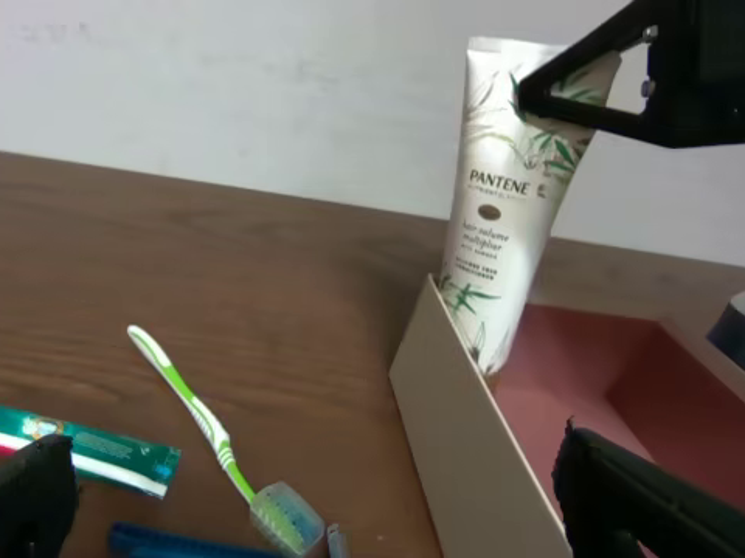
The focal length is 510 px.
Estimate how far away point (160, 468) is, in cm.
26.4
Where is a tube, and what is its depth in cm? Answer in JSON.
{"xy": [522, 152], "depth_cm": 25.5}
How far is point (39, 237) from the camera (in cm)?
43.2
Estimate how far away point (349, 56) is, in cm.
53.8
